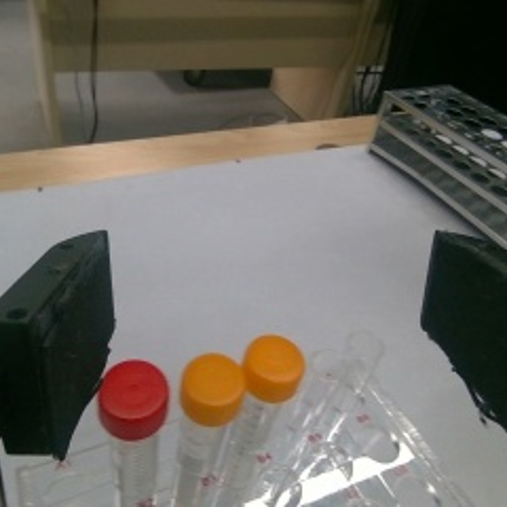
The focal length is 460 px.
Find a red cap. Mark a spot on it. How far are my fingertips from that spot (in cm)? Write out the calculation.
Where the fingertips would meet: at (262, 261), depth ~ 11.2 cm
Red cap: at (134, 396), depth ~ 13.1 cm
Ahead = object depth - fingertip depth = 13.1 - 11.2 = 1.9 cm
Right of the fingertips ~ -3.5 cm
Down from the fingertips ~ 3.9 cm
Straight-line distance = sqrt(ahead**2 + right**2 + down**2) = sqrt(1.9**2 + (-3.5)**2 + 3.9**2) = 5.6 cm
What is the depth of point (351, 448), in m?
0.188
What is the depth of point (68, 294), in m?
0.075
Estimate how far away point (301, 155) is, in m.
0.515
